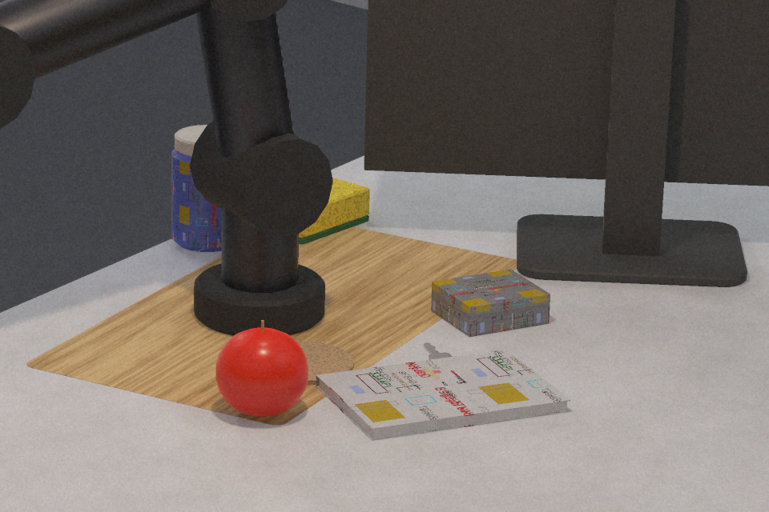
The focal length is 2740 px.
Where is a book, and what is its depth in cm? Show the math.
Position in the image: (440, 394)
Opposite edges: (339, 408), (544, 380)
Span in the image = √((544 − 339)² + (408 − 380)²) = 207 px
Physical span ≈ 18.2 cm
Depth = focal length × physical span / span in the image = 2740 × 18.2 / 207 = 240.9 cm
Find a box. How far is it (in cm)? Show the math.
Position in the image: (490, 302)
Opposite edges: (433, 311), (549, 293)
Span in the image = √((549 − 433)² + (311 − 293)²) = 117 px
Physical span ≈ 10.9 cm
Depth = focal length × physical span / span in the image = 2740 × 10.9 / 117 = 255.3 cm
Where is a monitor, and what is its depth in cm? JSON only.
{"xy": [581, 118], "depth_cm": 262.6}
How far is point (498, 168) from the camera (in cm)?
264.7
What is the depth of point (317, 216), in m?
2.429
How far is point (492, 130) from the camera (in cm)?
263.4
